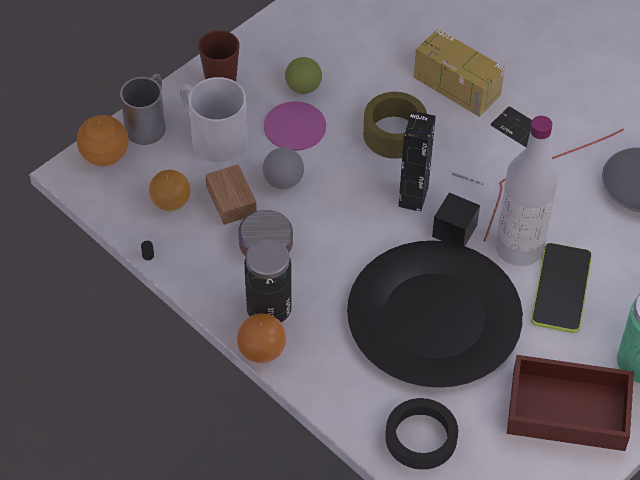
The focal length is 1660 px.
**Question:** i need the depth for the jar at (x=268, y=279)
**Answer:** 2.41m

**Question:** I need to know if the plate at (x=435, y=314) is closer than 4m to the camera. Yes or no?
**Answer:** yes

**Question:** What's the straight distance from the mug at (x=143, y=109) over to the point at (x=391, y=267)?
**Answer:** 0.47m

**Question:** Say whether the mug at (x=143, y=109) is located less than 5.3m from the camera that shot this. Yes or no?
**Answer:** yes

